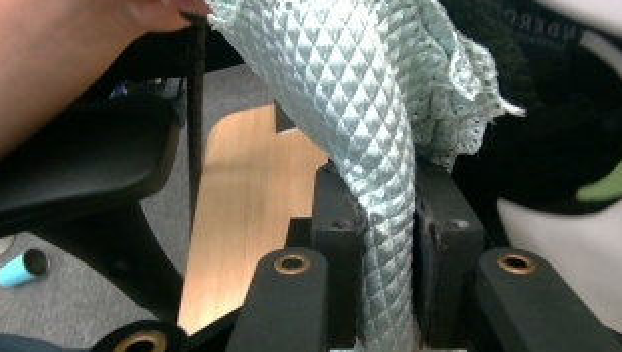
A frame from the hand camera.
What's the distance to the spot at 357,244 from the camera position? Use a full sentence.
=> From where the picture was taken, the spot at 357,244 is about 75 mm away.
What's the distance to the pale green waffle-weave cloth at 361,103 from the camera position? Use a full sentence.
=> From where the picture was taken, the pale green waffle-weave cloth at 361,103 is about 77 mm away.
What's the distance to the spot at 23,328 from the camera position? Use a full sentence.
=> From where the picture was taken, the spot at 23,328 is about 1183 mm away.
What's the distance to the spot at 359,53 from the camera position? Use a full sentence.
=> From where the picture was taken, the spot at 359,53 is about 75 mm away.
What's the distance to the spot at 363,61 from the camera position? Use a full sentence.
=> From where the picture was taken, the spot at 363,61 is about 76 mm away.
